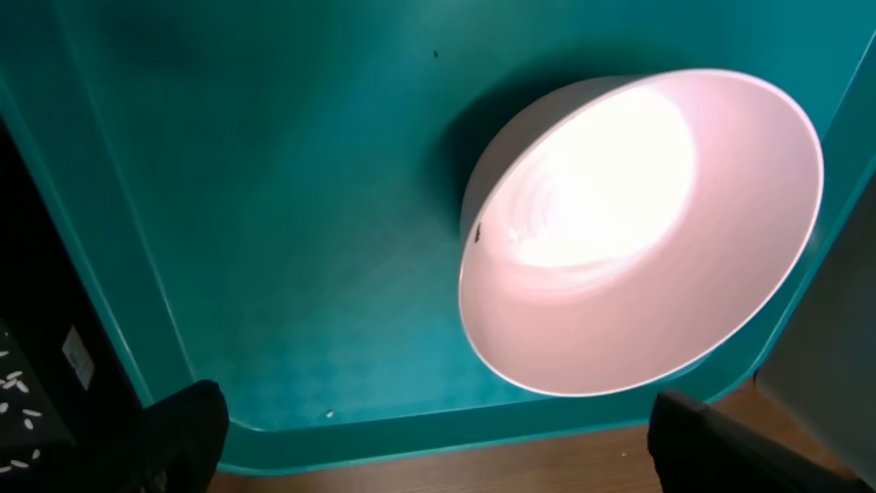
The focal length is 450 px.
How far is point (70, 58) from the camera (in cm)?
12.6
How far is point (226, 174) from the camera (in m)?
0.152
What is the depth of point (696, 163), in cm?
16.7
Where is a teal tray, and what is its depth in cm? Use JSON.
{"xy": [253, 134], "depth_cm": 14.7}
